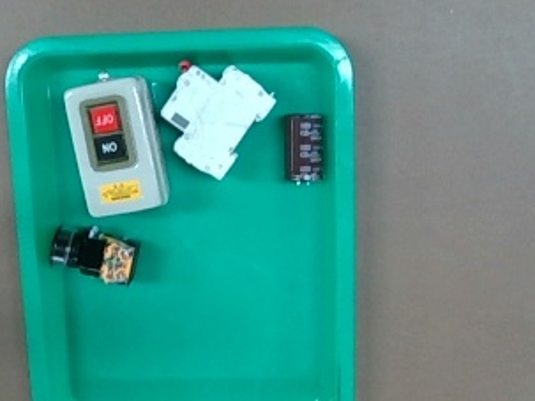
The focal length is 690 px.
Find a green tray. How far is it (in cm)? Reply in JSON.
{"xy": [225, 350], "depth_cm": 57.3}
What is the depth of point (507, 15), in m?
0.514
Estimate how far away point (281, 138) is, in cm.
53.8
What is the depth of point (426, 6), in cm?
51.6
